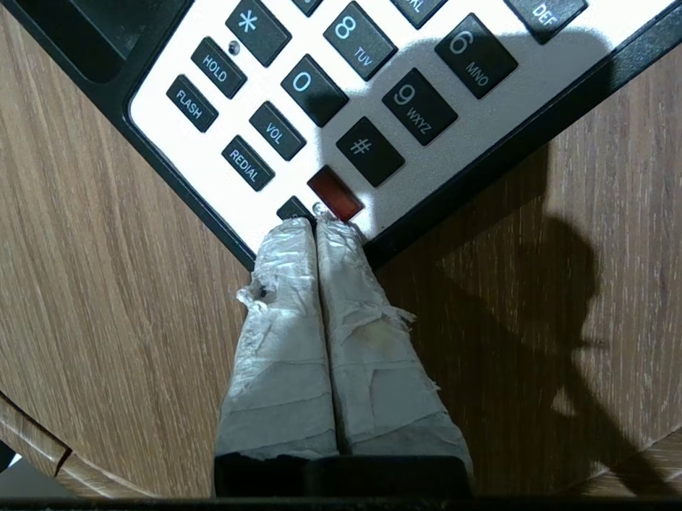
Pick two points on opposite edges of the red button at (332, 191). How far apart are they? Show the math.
Physical size: about 1.5 cm
Opposite edges: (316, 173), (354, 215)
Apparent size = sqrt((354 - 316)^2 + (215 - 173)^2) = 57 px
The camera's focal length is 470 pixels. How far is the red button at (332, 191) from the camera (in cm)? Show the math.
Depth = focal length * physical size / apparent size = 470 * 1.5 / 57 = 12.4 cm
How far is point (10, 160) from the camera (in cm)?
19.0
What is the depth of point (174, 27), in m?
0.119
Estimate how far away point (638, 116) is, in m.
0.128
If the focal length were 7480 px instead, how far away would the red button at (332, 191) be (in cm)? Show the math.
Depth = focal length * physical size / apparent size = 7480 * 1.5 / 57 = 196.8 cm
